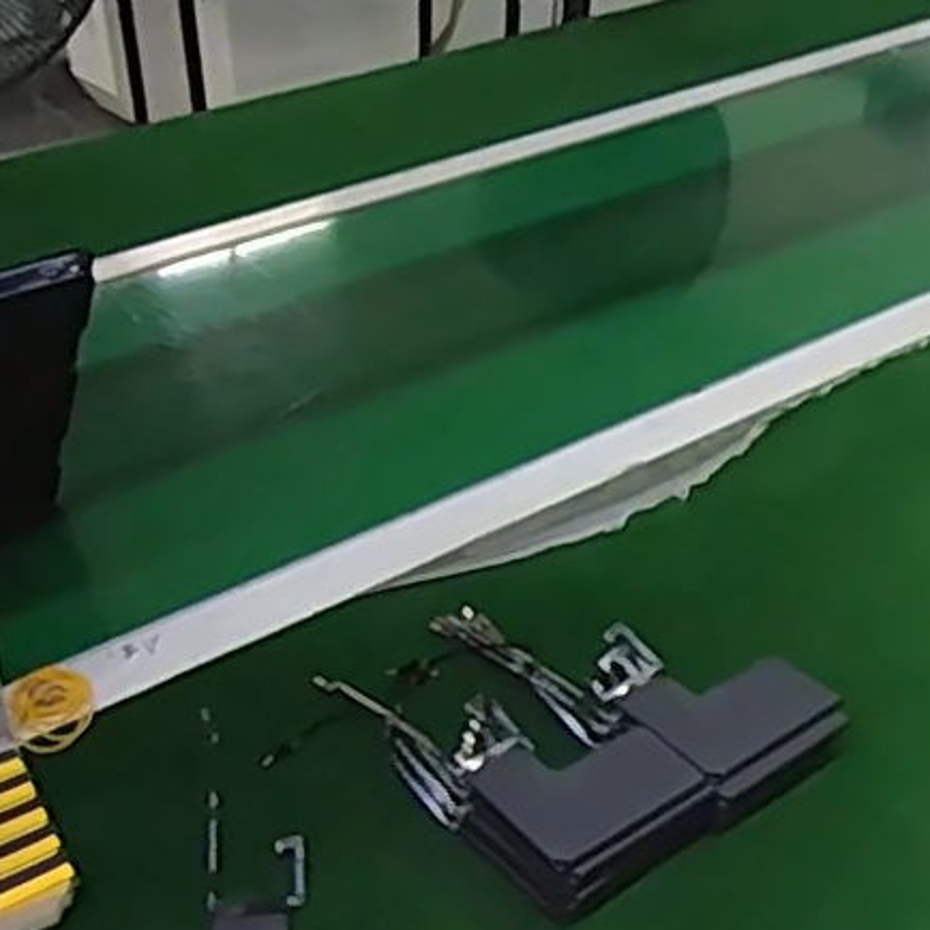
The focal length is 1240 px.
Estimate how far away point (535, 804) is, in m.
0.51
